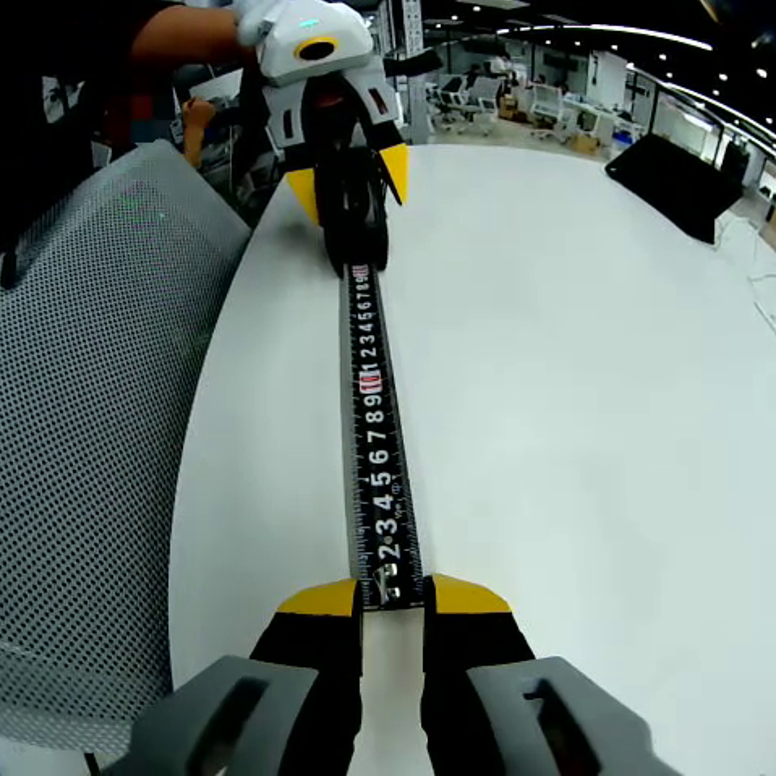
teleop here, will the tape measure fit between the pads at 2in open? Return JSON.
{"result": true}
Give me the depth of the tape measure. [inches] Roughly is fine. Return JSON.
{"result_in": 5}
